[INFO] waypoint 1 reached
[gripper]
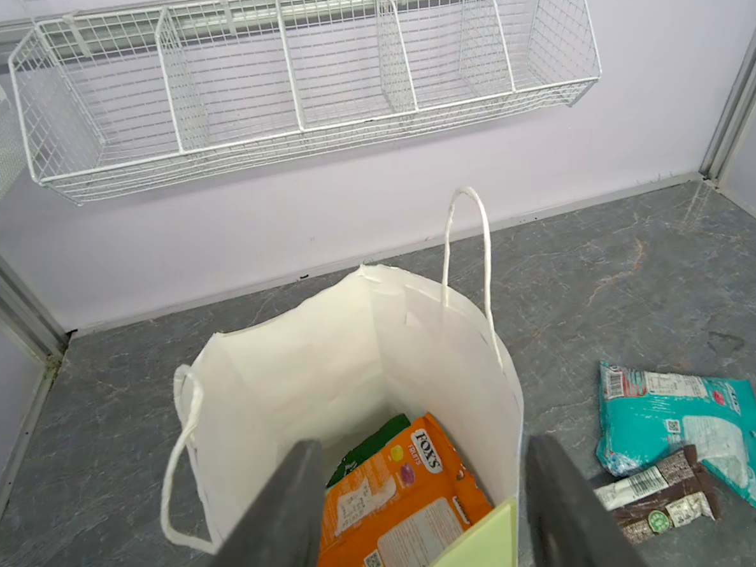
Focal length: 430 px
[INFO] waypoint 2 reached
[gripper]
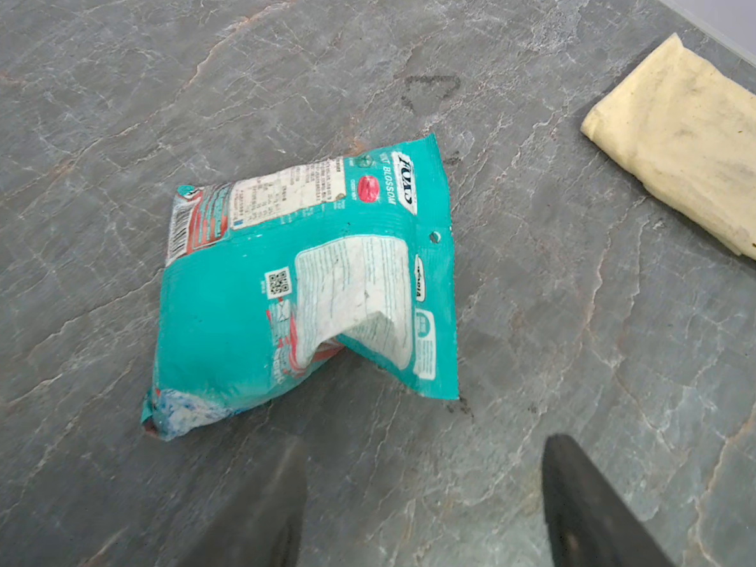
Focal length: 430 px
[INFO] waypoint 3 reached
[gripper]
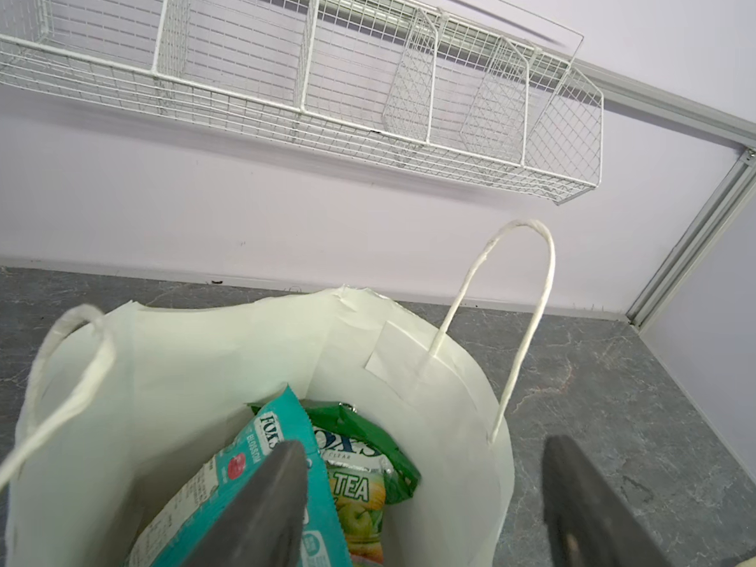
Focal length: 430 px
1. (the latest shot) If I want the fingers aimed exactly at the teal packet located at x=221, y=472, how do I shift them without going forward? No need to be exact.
left: 11 centimeters, then down: 15 centimeters
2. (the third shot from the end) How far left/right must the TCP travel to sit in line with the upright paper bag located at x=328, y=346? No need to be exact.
left: 7 centimeters
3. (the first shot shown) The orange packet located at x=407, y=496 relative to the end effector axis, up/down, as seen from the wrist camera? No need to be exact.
down: 26 centimeters
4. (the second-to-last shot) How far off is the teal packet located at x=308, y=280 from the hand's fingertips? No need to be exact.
12 centimeters
